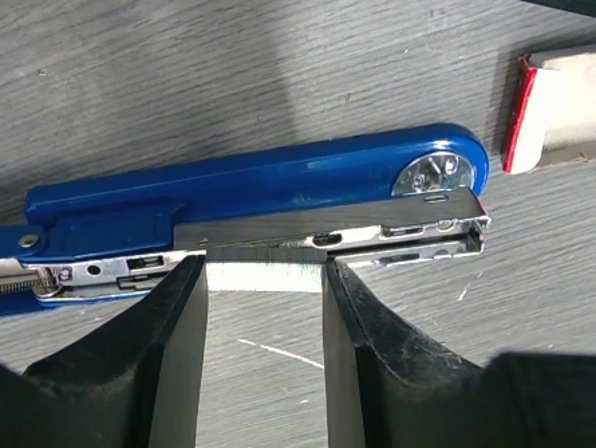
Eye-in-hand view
The distance from the camera to the spot at [322, 47] is 15.1 centimeters.
The distance from the camera to the spot at [518, 264] is 22.7 centimeters.
The distance from the camera to the spot at [169, 34] is 14.0 centimeters.
